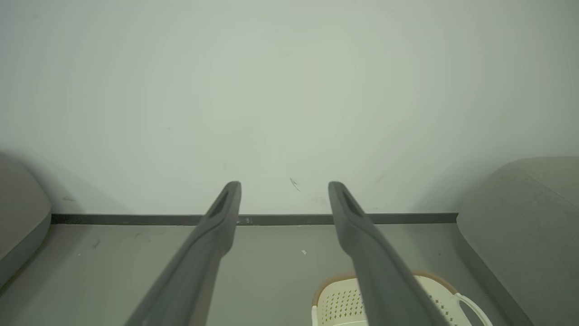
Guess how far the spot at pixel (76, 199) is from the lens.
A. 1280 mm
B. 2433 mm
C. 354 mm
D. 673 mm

D

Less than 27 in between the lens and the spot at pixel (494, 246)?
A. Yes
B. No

A

